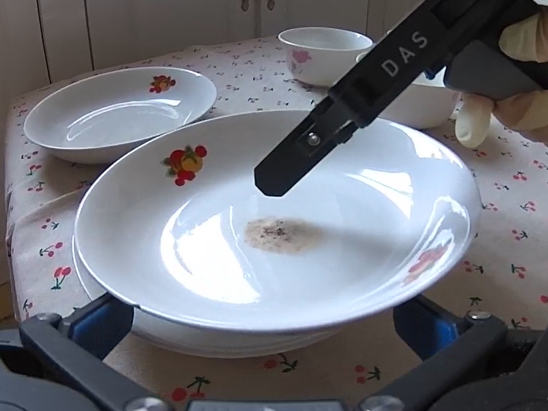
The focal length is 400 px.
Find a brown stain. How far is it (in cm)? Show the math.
Location: (276, 235)
Edge pixels: (244, 233), (321, 238)
Span in the image = sqrt((321 - 244)^2 + (238 - 233)^2) = 77 px
Actual span: about 3.6 cm
Depth = focal length * actual span / span in the image = 400 * 3.6 / 77 = 18.7 cm
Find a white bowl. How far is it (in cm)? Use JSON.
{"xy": [94, 120], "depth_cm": 38.0}
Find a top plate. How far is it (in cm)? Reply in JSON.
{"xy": [175, 227], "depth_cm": 19.0}
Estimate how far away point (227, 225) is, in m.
0.19
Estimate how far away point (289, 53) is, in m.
0.43
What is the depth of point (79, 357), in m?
0.07
